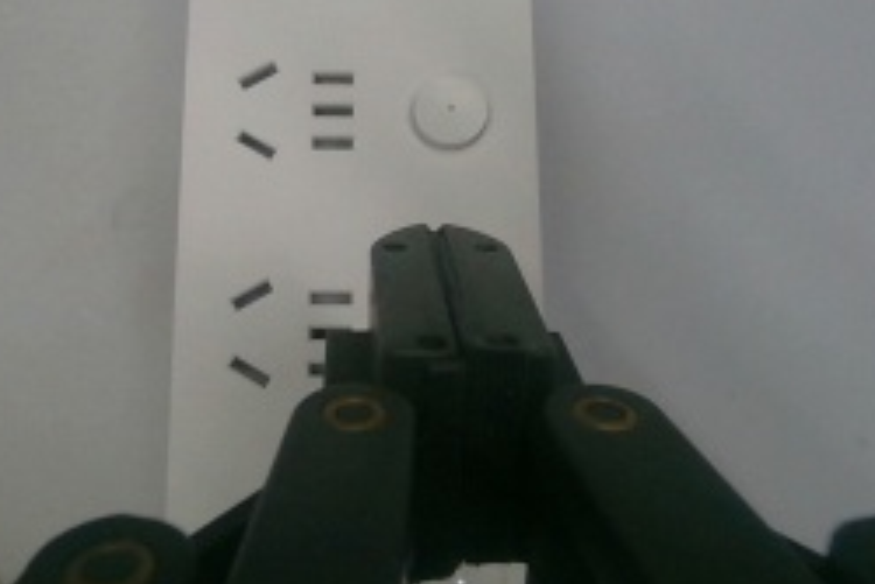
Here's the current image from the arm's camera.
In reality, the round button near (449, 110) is 15 mm wide.
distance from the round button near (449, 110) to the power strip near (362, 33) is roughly 23 mm
